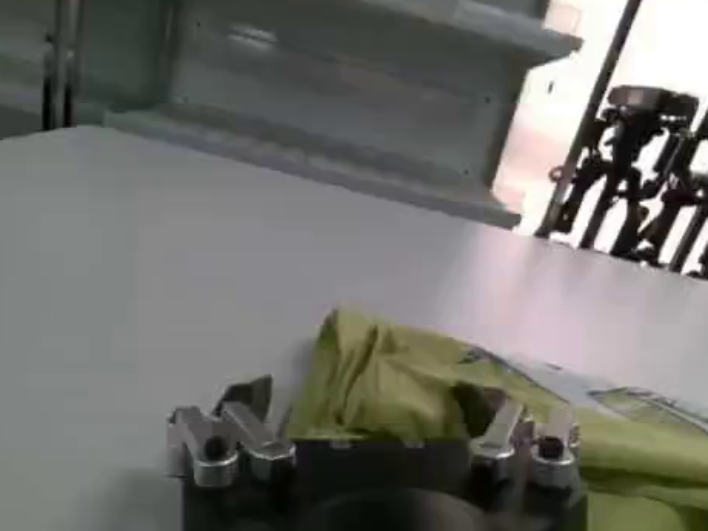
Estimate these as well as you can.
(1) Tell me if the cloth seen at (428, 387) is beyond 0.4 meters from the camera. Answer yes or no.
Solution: no
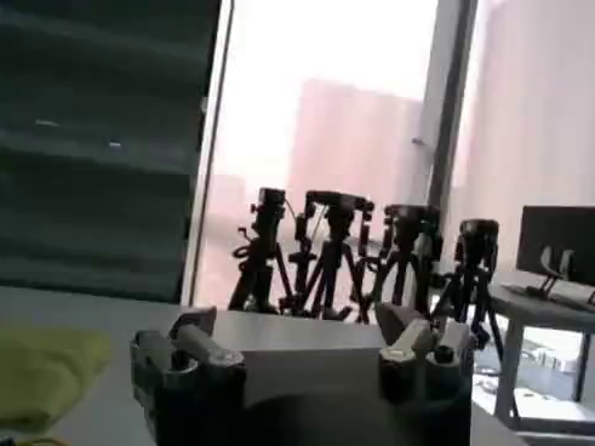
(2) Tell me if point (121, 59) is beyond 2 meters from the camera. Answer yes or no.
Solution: no
